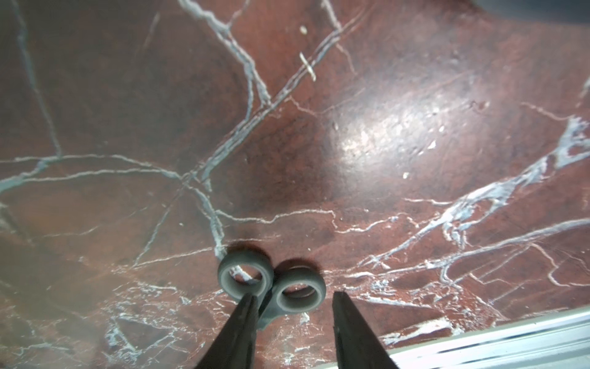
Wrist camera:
Relative to the jaws and in their own frame, the blue-handled scissors is 11 millimeters left, 35 millimeters down and 23 millimeters forward.
